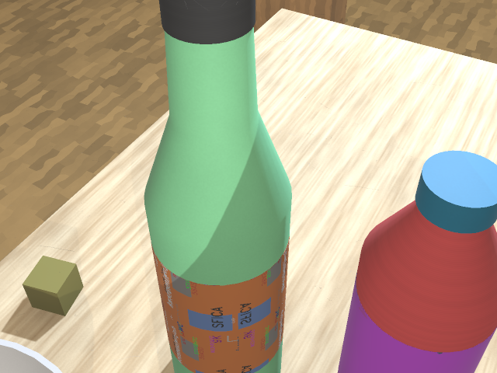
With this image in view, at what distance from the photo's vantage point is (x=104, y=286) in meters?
0.379

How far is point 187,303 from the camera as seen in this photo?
25.0cm

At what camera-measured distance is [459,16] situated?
6.985 ft

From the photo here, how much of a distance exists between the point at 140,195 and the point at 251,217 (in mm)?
233

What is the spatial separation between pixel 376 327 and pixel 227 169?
3.75 inches

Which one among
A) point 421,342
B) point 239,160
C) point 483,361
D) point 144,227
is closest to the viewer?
point 239,160

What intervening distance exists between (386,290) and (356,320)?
0.115 ft

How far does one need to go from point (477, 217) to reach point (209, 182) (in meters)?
0.093

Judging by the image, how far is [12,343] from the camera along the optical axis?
0.970 feet

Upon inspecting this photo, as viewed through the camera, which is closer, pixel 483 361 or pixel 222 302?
pixel 222 302

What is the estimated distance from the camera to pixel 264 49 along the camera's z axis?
1.922ft

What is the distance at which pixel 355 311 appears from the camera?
10.31 inches

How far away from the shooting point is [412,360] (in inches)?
9.54

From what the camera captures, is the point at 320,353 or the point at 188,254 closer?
the point at 188,254

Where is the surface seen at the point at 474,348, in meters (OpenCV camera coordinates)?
(0.090, 0.065, 0.238)

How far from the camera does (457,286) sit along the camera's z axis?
0.720ft

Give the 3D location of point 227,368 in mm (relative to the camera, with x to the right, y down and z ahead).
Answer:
(-10, 86, 281)
